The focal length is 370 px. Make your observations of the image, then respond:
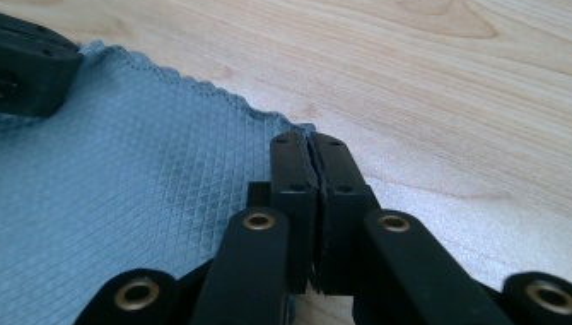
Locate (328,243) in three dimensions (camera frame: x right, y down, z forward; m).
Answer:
(0.009, 0.017, 0.077)

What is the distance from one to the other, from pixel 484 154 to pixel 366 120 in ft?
0.126

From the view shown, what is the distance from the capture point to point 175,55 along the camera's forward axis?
0.136m

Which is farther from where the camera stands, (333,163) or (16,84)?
(16,84)

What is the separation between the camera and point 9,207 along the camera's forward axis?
3.67 inches

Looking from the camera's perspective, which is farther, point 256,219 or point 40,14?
point 40,14

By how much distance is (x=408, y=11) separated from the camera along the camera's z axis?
144 mm

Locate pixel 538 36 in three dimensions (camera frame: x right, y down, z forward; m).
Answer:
(0.094, -0.047, 0.139)

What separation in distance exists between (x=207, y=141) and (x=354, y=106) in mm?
53

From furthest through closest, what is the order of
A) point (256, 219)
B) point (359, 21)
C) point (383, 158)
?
point (359, 21) > point (383, 158) > point (256, 219)

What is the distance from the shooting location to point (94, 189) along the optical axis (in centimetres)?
9.6

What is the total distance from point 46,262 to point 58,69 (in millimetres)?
49

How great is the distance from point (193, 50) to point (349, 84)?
59mm

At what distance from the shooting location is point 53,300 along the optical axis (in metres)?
0.085

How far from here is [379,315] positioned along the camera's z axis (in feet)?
0.223

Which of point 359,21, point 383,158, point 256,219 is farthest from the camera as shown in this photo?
point 359,21

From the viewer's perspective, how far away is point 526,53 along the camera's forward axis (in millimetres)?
135

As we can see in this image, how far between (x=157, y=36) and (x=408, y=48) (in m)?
0.095

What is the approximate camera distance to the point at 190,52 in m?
0.137

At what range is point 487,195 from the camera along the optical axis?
0.114 meters

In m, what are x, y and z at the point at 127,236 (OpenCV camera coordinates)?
(-0.040, 0.018, 0.092)

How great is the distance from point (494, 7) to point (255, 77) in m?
0.098
